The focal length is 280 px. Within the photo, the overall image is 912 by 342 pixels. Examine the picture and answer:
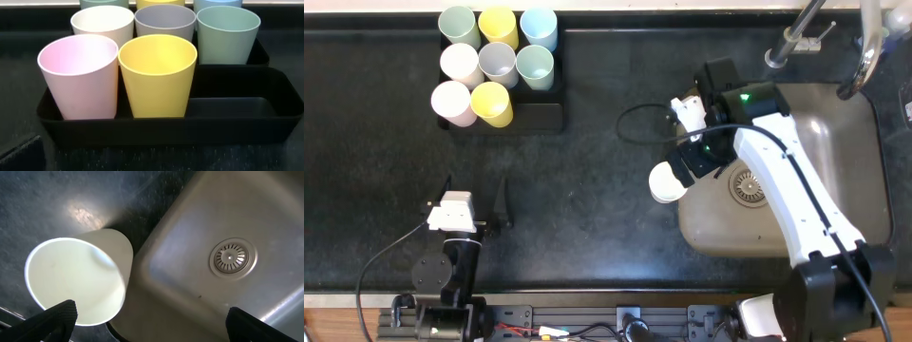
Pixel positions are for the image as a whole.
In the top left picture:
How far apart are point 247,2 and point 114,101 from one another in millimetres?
317

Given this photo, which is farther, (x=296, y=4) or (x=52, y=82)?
(x=296, y=4)

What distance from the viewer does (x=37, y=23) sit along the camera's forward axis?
1.616ft

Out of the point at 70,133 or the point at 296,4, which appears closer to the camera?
the point at 70,133

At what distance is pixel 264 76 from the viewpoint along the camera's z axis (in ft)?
1.054

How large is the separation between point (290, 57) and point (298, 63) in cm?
1.8

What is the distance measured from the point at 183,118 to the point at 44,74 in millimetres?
130

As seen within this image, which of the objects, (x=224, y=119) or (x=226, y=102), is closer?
(x=224, y=119)

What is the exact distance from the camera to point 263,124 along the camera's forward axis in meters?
0.266

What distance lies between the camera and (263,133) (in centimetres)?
27.4

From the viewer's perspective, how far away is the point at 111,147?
29.2cm

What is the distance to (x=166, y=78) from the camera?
0.247 meters

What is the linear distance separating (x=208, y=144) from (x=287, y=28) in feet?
1.048

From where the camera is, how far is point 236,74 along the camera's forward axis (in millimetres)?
324

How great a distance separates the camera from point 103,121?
0.262m

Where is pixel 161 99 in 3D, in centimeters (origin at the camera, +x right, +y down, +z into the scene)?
(1.0, 1.3, 26.1)

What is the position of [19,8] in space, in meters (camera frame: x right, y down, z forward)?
(-0.223, -0.131, 0.476)
